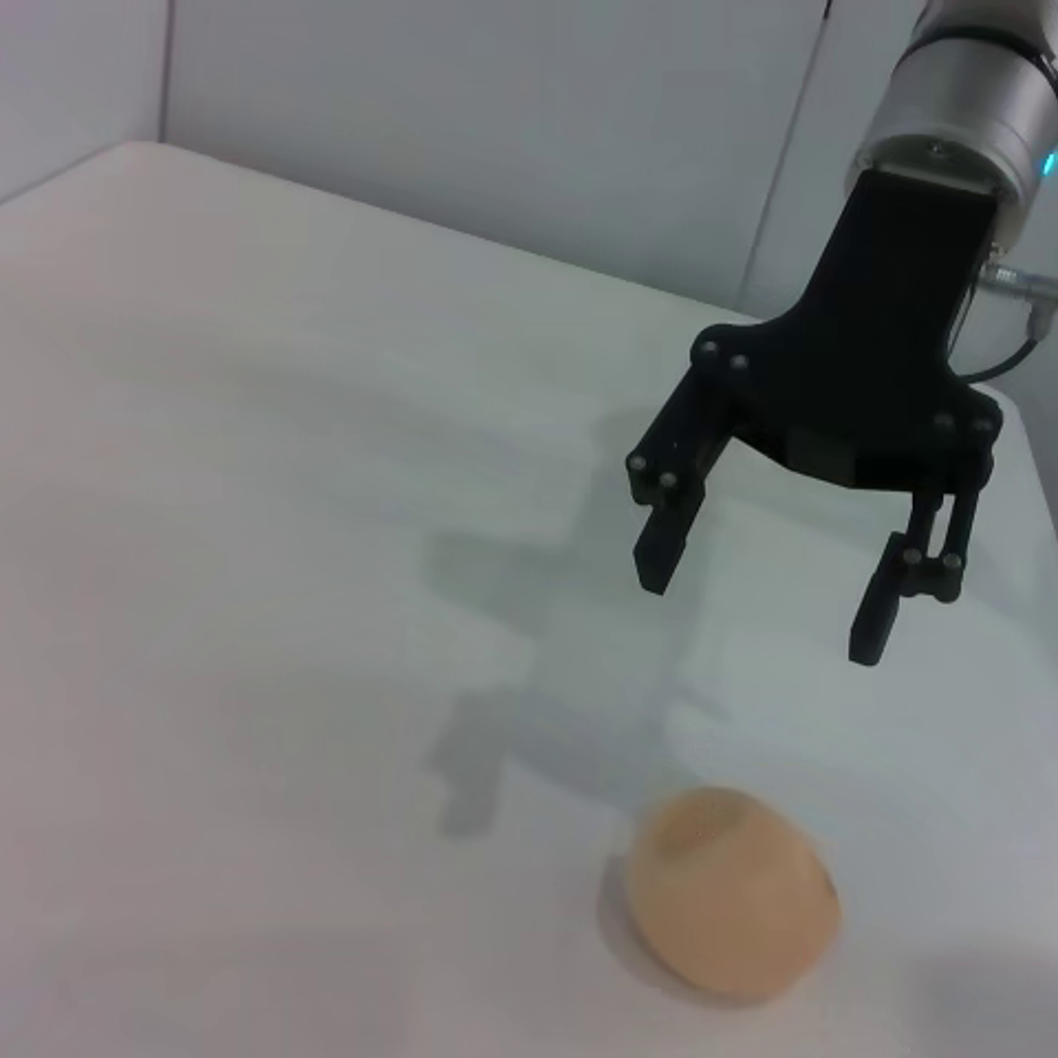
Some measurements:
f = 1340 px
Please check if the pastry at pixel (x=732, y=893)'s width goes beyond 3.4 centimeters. Yep
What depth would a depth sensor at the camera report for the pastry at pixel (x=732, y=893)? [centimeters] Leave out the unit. 38.5
